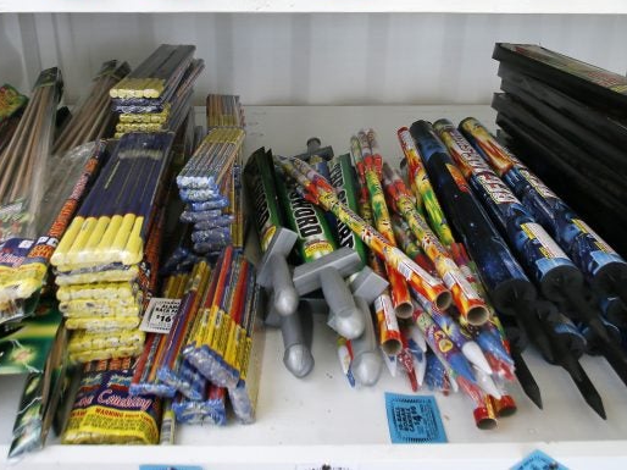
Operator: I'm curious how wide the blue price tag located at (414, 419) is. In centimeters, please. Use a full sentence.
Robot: A grasp on the blue price tag located at (414, 419) requires a jaw opening of about 6.2 centimeters.
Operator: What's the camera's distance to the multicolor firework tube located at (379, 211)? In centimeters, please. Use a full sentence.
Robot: In this image, the depth of the multicolor firework tube located at (379, 211) is roughly 96.5 centimeters.
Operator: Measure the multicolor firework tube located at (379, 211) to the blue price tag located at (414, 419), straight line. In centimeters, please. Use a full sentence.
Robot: The direct distance between the multicolor firework tube located at (379, 211) and the blue price tag located at (414, 419) works out to 32.5 centimeters.
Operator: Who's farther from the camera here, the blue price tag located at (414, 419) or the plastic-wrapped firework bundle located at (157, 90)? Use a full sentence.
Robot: Ranking the blue price tag located at (414, 419) and the plastic-wrapped firework bundle located at (157, 90) by depth, the farther comes out as the plastic-wrapped firework bundle.
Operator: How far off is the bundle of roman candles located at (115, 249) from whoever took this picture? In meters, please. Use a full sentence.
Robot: From where the picture was taken, the bundle of roman candles located at (115, 249) is about 0.725 meters away.
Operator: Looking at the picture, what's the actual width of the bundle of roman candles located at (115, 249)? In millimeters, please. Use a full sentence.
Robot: The bundle of roman candles located at (115, 249) measures 118 millimeters across.
